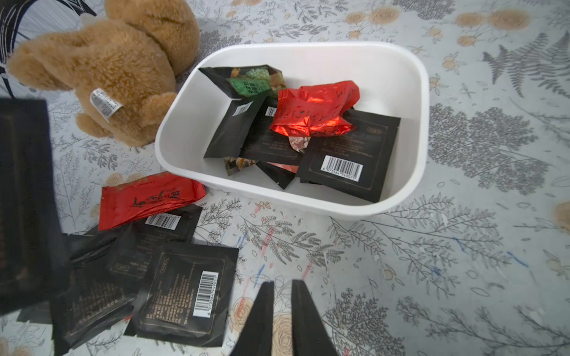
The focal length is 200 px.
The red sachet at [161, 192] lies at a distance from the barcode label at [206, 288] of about 113 millimetres.
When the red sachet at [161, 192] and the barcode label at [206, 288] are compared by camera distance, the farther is the red sachet.
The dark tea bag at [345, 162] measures 77 millimetres across.
